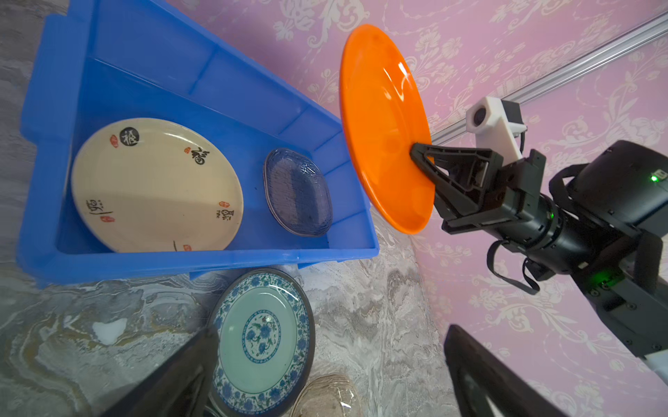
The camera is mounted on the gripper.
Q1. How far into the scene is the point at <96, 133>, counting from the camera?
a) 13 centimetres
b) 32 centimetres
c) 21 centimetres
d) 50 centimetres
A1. c

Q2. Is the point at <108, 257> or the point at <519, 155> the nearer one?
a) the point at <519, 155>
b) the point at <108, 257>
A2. b

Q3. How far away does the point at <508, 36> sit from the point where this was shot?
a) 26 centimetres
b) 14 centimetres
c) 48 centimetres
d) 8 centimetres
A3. c

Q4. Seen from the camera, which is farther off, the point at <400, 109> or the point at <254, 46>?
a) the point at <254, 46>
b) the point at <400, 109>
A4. a

